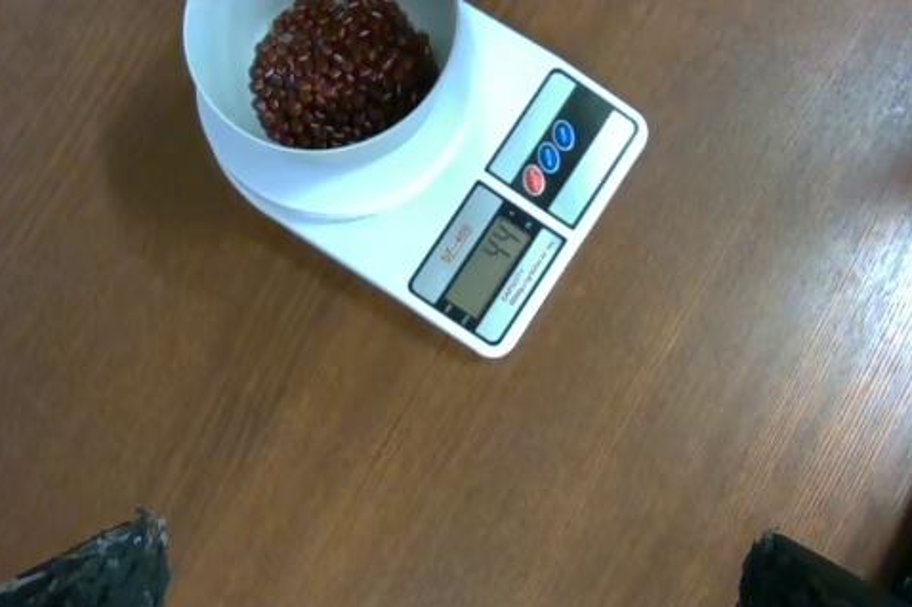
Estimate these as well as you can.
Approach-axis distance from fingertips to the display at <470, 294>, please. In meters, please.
~0.226 m
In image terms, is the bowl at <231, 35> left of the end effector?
Yes
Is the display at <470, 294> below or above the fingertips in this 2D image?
Above
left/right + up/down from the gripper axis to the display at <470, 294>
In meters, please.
Right 0.003 m and down 0.045 m
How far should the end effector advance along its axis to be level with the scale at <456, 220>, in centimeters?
~24.4 cm
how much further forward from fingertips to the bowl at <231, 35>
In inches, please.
~10.0 in
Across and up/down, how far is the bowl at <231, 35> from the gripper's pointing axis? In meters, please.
Left 0.110 m and up 0.076 m
